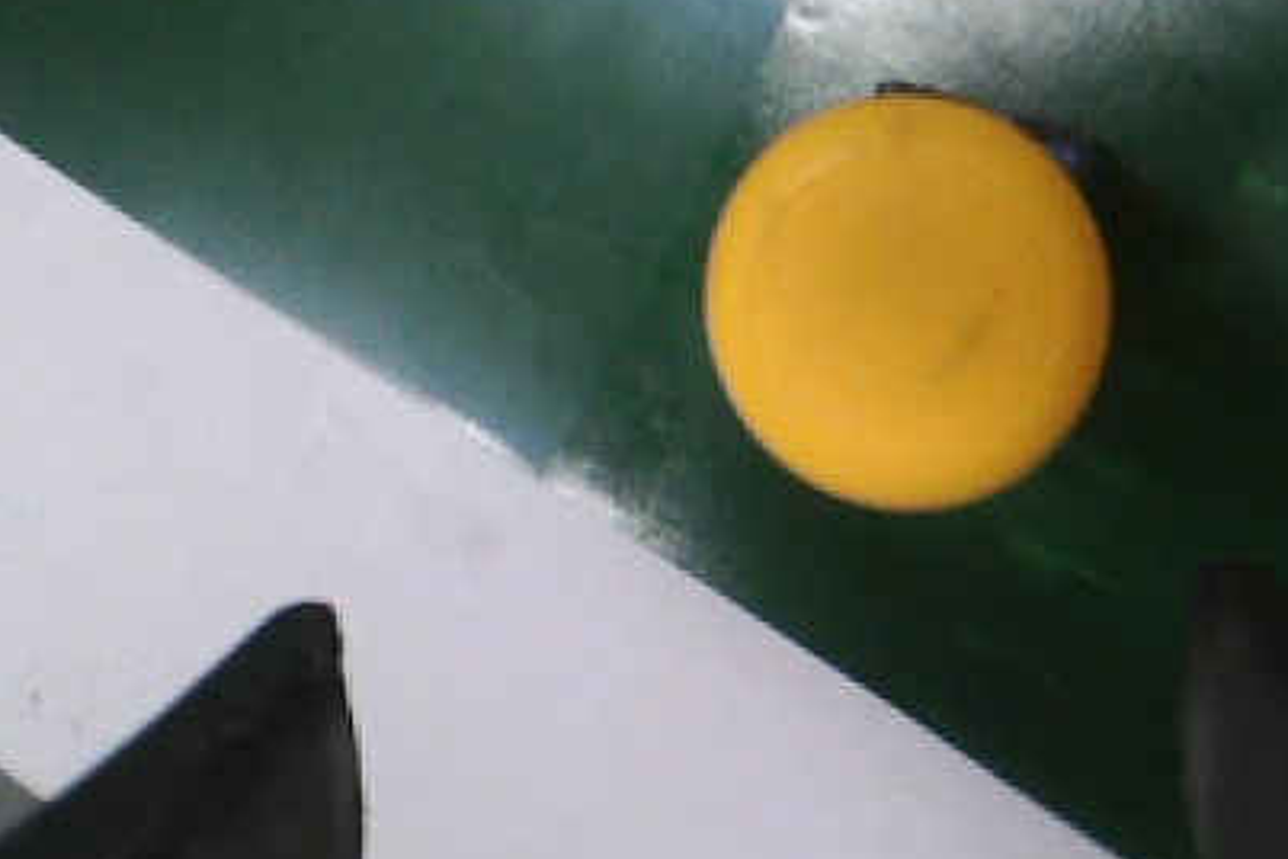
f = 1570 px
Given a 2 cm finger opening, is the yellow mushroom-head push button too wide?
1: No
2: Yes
2
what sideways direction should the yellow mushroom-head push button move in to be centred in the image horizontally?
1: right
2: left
2
